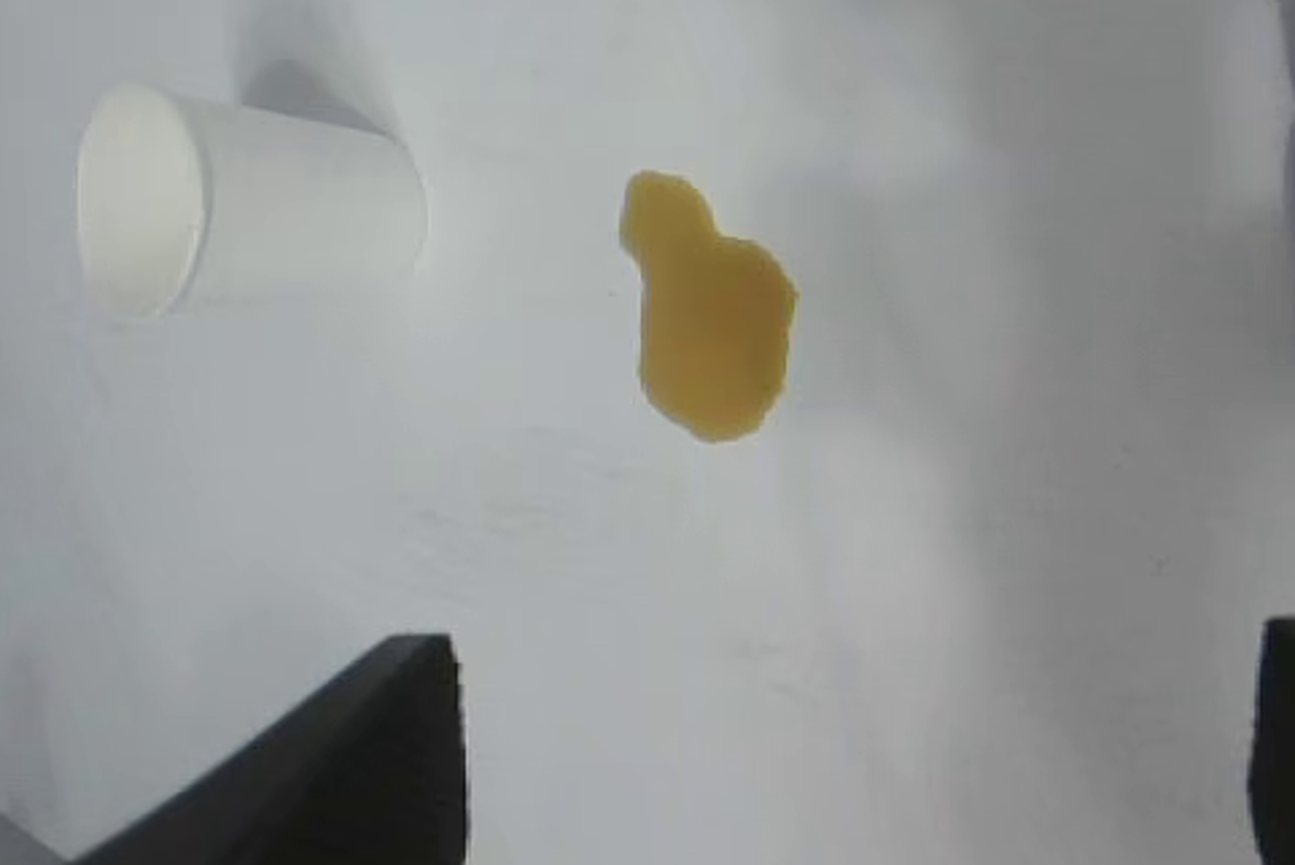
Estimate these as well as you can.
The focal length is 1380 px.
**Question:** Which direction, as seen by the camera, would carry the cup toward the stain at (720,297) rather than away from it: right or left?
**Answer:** right

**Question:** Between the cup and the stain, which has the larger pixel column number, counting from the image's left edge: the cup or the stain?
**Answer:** the stain

